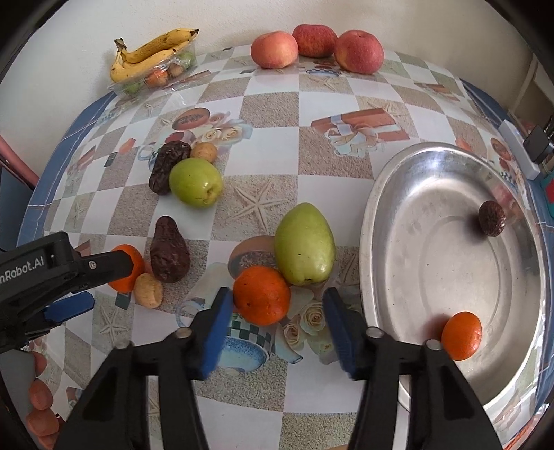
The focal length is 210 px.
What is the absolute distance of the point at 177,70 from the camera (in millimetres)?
278

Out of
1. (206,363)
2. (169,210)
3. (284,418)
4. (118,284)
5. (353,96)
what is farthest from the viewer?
(353,96)

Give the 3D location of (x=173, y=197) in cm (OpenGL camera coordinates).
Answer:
(-9.6, 3.8, -18.1)

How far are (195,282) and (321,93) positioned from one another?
0.240 meters

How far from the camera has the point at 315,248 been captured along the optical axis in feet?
0.380

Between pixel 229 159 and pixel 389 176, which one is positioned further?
pixel 229 159

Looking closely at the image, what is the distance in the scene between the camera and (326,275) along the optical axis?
119 mm

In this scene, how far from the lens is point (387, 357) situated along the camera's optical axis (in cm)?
5.7

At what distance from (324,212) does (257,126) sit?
11.9 centimetres

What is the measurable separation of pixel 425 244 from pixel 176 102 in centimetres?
35.3

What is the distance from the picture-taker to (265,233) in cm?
15.9

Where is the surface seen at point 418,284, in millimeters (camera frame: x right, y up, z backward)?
(107, -35, -131)

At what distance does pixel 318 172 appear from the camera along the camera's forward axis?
0.568ft

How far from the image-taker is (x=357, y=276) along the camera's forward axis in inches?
5.55

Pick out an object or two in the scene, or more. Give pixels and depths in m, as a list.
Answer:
- metal basin (450,263): 0.133 m

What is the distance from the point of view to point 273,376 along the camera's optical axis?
0.122 m

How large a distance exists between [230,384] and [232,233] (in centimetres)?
11.4

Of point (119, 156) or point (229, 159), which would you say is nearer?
point (229, 159)
